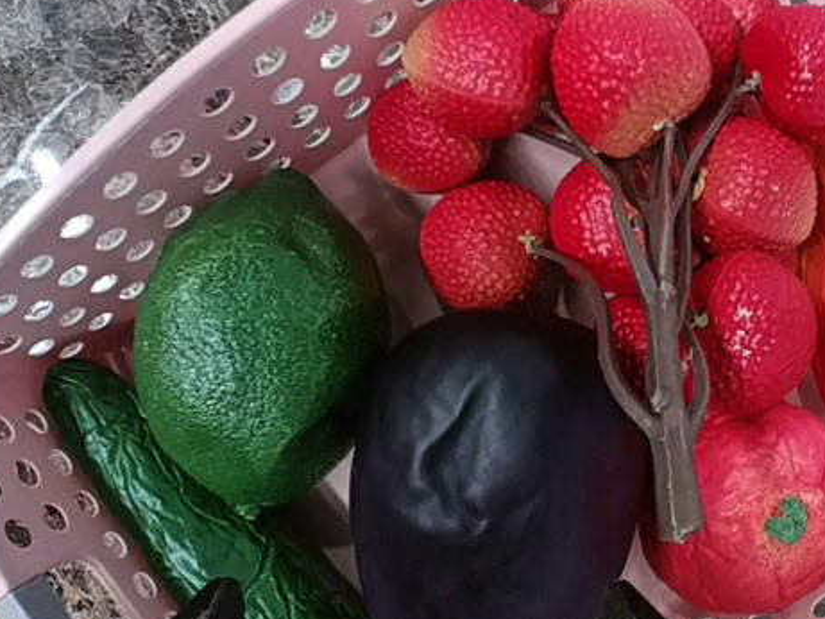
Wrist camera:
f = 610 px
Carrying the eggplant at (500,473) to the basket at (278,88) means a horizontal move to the left in the frame.
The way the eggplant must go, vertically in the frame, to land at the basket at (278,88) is up.
